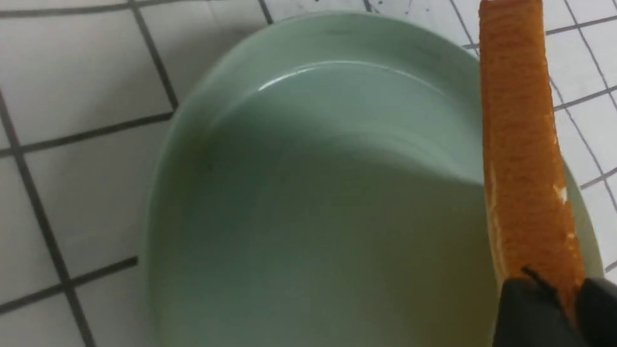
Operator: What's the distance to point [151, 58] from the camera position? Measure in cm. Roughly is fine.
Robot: ~19 cm.
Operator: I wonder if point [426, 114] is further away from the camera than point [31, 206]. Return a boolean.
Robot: True
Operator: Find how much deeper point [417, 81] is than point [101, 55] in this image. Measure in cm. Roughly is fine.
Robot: ~5 cm.
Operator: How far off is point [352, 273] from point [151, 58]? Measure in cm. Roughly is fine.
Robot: ~10 cm.
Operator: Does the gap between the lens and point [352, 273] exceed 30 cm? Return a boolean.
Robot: False
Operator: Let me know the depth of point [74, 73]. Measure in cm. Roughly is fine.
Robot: ~17 cm.
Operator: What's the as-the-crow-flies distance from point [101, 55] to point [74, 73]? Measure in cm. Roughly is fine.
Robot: ~1 cm.
